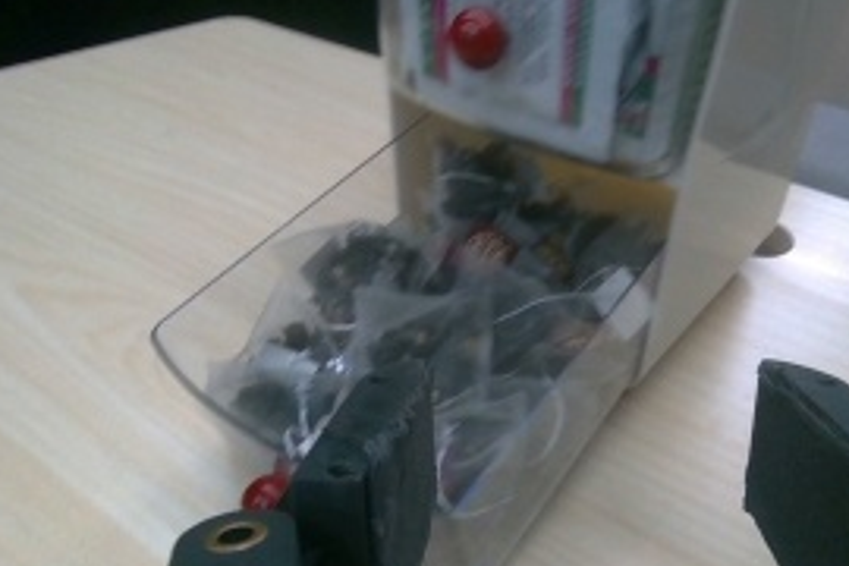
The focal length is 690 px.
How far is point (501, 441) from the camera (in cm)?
18.3
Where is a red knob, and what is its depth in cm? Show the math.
Location: (479, 36)
Edges: (455, 49), (502, 26)
Apparent span = √((502 − 455)² + (49 − 26)²) = 52 px
Real span ≈ 1.5 cm
Distance from the camera = focal length × real span / apparent span = 690 × 1.5 / 52 = 19.9 cm
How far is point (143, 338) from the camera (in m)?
0.298
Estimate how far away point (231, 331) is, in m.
0.230
